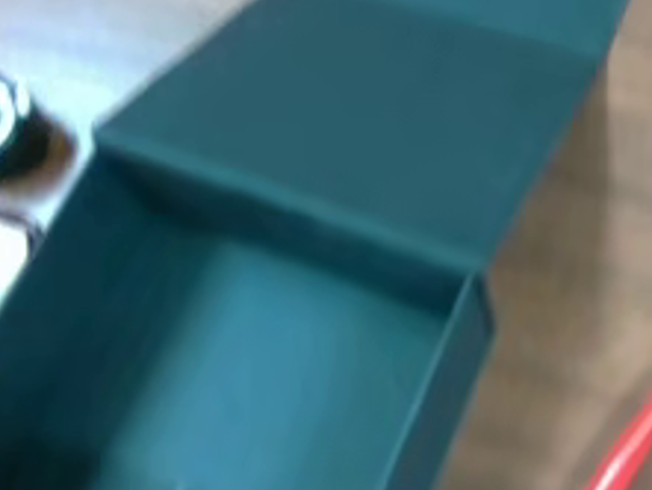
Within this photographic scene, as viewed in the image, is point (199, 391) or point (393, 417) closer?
point (393, 417)

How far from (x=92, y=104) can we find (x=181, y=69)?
94 mm

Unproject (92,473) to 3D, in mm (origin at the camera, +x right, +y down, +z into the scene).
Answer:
(-109, 109, 490)

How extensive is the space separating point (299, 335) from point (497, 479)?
0.121 meters

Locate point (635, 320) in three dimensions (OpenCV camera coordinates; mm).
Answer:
(151, 37, 453)

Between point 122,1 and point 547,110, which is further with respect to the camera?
point 122,1

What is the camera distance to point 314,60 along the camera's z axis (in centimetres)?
51.3

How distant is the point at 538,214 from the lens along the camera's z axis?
48.5 cm

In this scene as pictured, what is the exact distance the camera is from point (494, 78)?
50.1 cm

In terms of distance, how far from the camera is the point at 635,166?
48.1cm

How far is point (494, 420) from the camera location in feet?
1.484

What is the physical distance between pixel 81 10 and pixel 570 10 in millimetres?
299

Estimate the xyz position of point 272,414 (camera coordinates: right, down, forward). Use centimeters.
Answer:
(-2.3, 8.1, 47.9)

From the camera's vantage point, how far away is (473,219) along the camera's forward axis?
419 millimetres

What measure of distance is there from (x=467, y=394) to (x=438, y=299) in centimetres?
4.8

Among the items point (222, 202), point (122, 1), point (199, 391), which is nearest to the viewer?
point (222, 202)

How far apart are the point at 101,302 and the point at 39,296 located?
0.046 metres

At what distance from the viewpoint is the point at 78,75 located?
589mm

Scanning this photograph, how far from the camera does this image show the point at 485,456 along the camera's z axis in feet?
1.469

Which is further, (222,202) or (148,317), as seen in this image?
(148,317)

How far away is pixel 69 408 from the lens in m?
0.505

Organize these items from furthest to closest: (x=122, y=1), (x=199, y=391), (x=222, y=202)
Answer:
(x=122, y=1) → (x=199, y=391) → (x=222, y=202)

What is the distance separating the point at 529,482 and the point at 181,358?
0.184 meters
